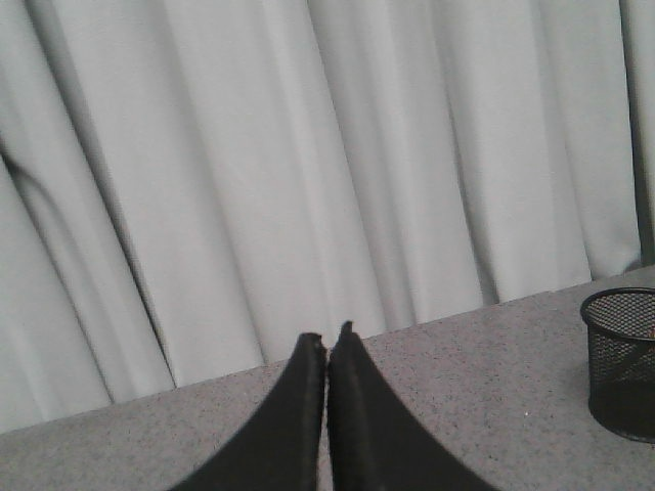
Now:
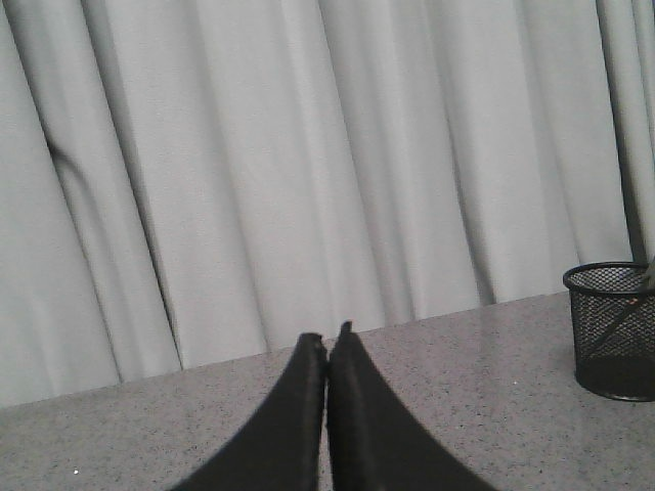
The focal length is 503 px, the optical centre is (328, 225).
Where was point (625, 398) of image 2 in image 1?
[643, 440]
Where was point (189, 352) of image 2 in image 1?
[182, 368]
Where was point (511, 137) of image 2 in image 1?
[519, 128]
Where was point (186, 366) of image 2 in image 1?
[179, 384]
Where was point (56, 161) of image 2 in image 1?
[17, 178]
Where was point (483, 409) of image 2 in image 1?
[493, 449]
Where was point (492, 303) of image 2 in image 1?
[496, 302]
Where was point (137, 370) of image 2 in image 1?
[128, 391]
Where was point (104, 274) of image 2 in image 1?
[83, 297]
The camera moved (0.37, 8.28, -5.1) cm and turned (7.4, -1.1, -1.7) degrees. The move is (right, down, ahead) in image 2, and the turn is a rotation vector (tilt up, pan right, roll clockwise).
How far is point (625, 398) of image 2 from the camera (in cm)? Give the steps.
In image 1: (643, 440)
Lens distortion: small
Without the rotation = (643, 440) rotated by (-7.4, 1.1, 1.7) degrees = (671, 536)
Shift in y = 536 − 398 = 138 px
Pixels from centre = 536 − 225 = 311 px
Depth = (focal length × move down − pixels from centre × move ahead) ÷ shift = (503 × 8.28 − 311 × (-5.1)) ÷ 138 = (4164.84 − (-1586.1)) ÷ 138 = 5750.94 ÷ 138 = 41.7 cm
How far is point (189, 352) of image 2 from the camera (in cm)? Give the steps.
In image 1: (182, 368)
Lens distortion: small
Without the rotation = (182, 368) rotated by (-7.4, 1.1, 1.7) degrees = (181, 436)
Shift in y = 436 − 352 = 84 px
Pixels from centre = 436 − 225 = 211 px
Depth = (focal length × move down − pixels from centre × move ahead) ÷ shift = (503 × 8.28 − 211 × (-5.1)) ÷ 84 = (4164.84 − (-1076.1)) ÷ 84 = 5240.94 ÷ 84 = 62.4 cm
